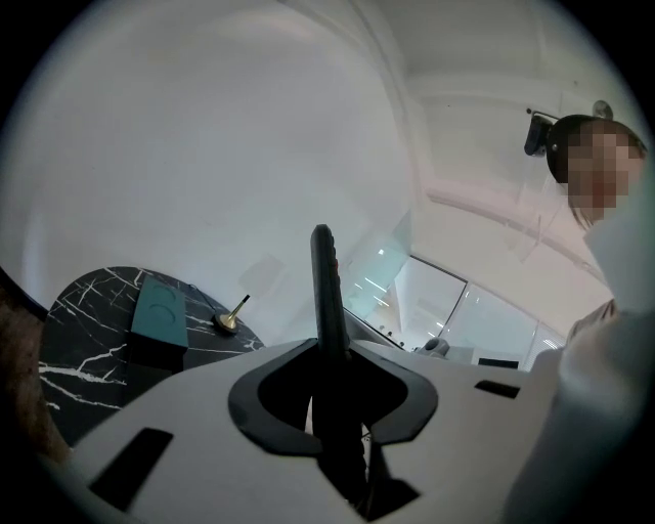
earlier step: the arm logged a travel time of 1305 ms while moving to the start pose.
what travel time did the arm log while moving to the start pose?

it logged a travel time of 1305 ms.

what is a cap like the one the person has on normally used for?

it's worn on the head, often to keep the sun off the face.

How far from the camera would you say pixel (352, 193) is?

Looks like 98.9 cm.

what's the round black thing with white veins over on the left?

a marble-look table top

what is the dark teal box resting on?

the dark teal box is on the black surface with white streaks.

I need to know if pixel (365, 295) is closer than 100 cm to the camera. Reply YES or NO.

NO

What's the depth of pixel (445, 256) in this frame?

179.4 cm or so.

